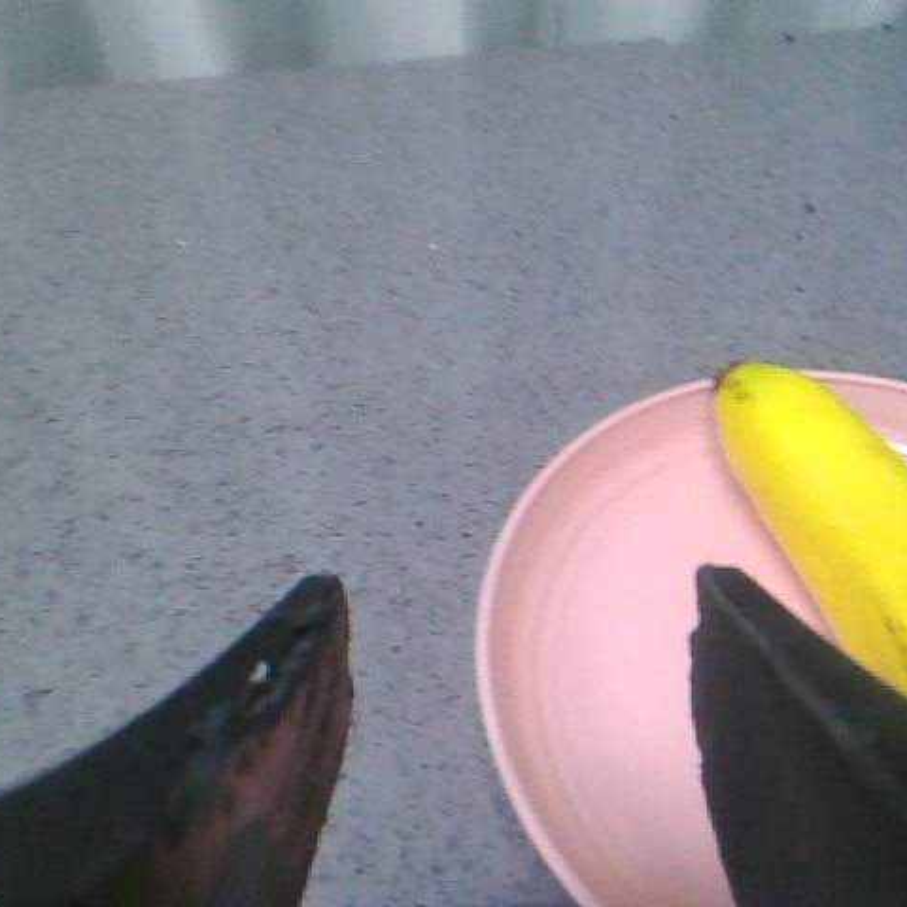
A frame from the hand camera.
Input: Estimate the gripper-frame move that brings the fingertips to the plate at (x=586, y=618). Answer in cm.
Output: 2.2 to the right; 8.2 down; 14.1 forward
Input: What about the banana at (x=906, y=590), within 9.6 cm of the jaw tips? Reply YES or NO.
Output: NO
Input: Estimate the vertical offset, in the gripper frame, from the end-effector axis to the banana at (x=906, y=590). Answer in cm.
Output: 5.2 down
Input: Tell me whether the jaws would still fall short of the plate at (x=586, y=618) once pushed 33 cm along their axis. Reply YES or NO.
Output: NO
